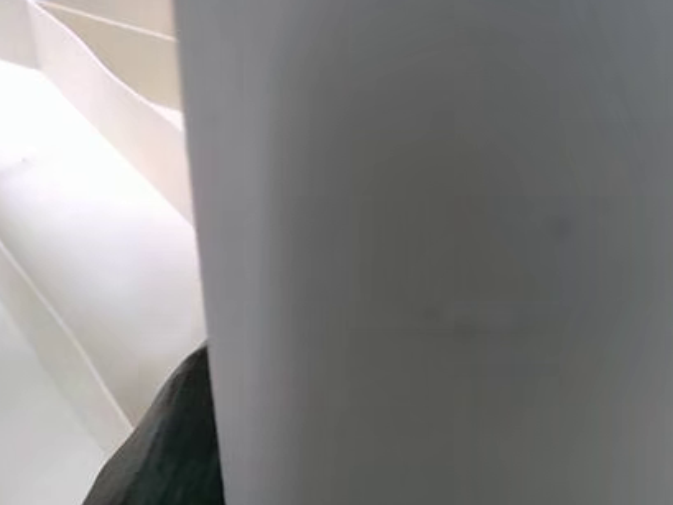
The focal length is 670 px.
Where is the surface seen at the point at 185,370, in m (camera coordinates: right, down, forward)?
(-0.017, 0.013, 0.073)

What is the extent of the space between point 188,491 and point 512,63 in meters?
0.045

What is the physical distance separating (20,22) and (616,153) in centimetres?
30.4

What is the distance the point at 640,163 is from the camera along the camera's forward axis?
4.8 cm

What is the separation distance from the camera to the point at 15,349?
0.573ft

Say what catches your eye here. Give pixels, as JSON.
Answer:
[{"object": "leg", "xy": [481, 293]}]

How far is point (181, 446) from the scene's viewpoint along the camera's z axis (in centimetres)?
6.4

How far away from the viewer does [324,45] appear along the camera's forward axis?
4.9 cm

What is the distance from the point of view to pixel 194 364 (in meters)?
0.073

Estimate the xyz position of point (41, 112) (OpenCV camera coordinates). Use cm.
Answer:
(-12.0, -5.7, 27.4)

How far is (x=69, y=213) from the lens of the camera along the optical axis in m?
0.231

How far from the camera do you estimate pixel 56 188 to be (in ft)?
0.791

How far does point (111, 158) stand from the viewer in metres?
0.257
